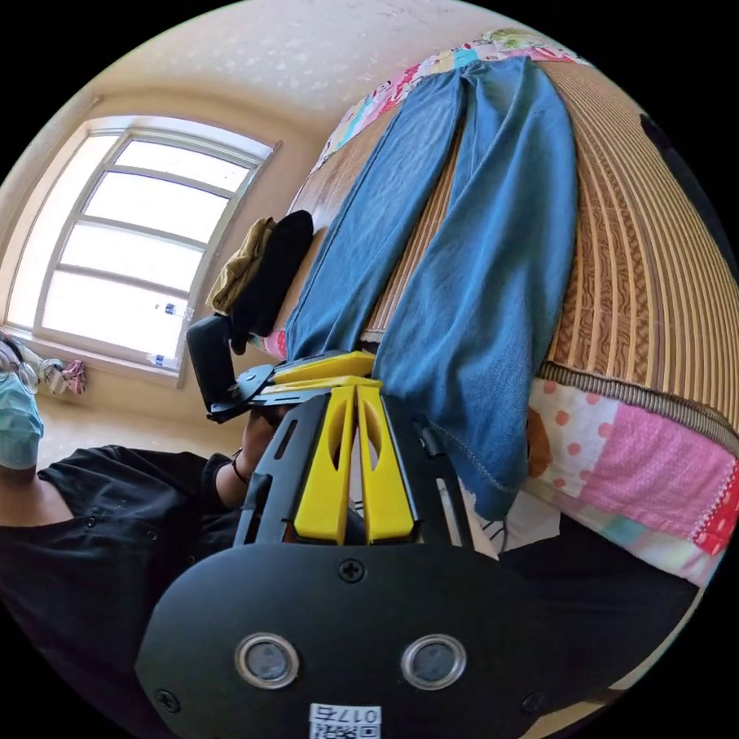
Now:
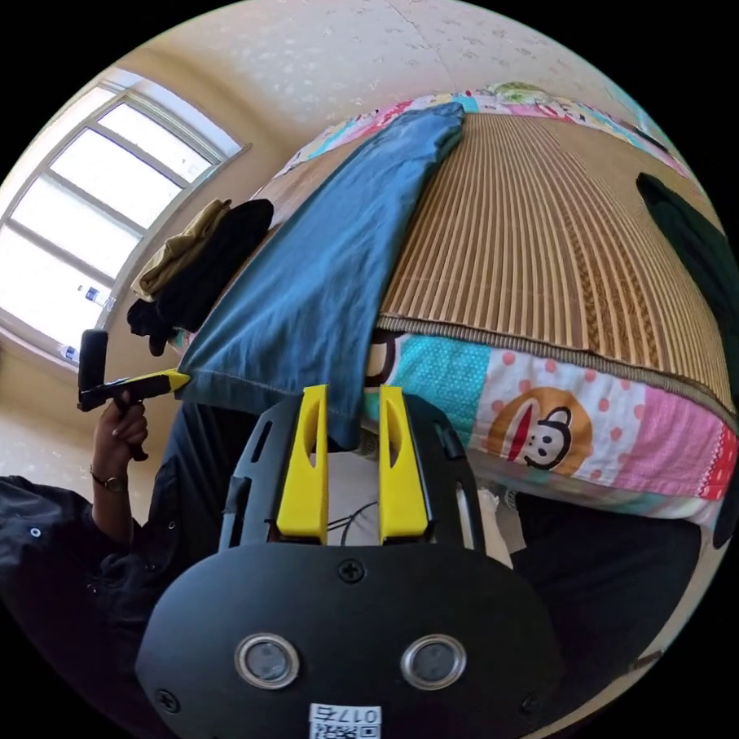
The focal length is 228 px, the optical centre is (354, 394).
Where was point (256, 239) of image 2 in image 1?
[306, 244]
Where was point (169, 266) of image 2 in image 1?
[235, 285]
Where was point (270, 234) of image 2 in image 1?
[318, 236]
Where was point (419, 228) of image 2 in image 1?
[420, 235]
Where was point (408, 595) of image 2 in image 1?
on the gripper
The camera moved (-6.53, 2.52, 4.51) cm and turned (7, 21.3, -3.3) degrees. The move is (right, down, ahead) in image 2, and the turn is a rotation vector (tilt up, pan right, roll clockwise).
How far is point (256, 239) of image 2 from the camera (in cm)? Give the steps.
In image 1: (306, 244)
Lens distortion: too large to triangulate
Depth ≈ 39.9 cm
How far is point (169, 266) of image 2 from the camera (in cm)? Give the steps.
In image 1: (235, 285)
Lens distortion: too large to triangulate
Depth ≈ 34.2 cm
